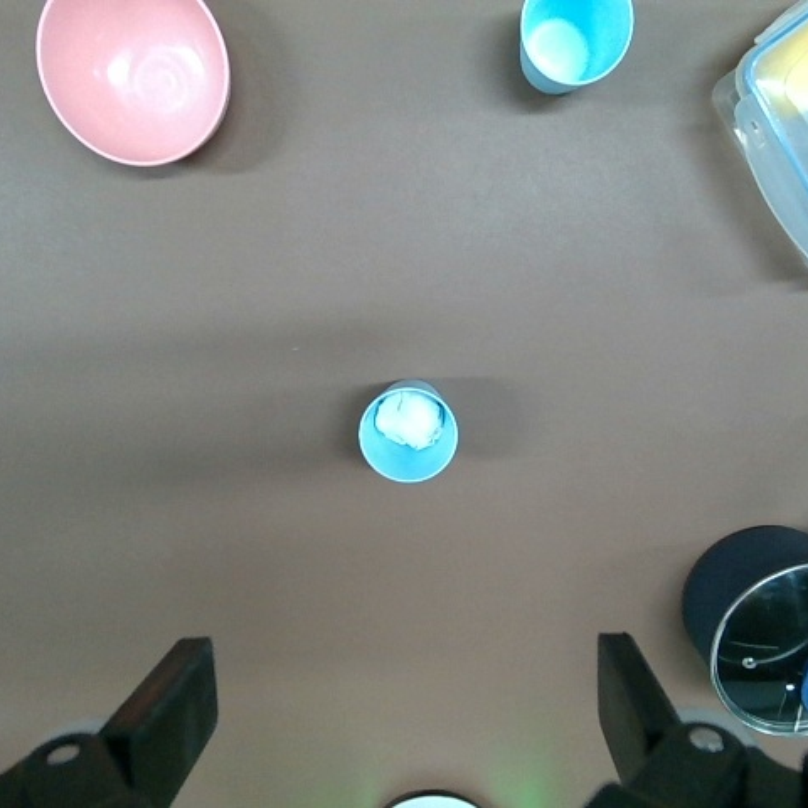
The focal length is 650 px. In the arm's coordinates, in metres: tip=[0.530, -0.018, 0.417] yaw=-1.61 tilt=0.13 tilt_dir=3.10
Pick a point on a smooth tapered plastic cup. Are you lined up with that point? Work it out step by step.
Smooth tapered plastic cup: at (398, 462)
Where the gripper would land: (434, 359)
Gap right in the picture ≈ -0.032 m
Gap up in the picture ≈ -0.080 m
Picture right, in the arm's axes = (cos(yaw), sin(yaw)) = (cos(-1.61), sin(-1.61)) = (-0.039, -0.999)
Picture up, in the arm's axes = (-sin(yaw), cos(yaw)) = (0.999, -0.039)
Move = gap right · picture right + gap up · picture up = -0.032 · (-0.039, -0.999) + (-0.080) · (0.999, -0.039) = (-0.079, 0.035) m
New position = tip + move = (0.530, -0.018) + (-0.079, 0.035) = (0.451, 0.017) m
Length of the move = √((-0.079)² + 0.035²) = 0.086 m
Lined up (within 0.02 m)? 0.086 ≥ 0.02, so no
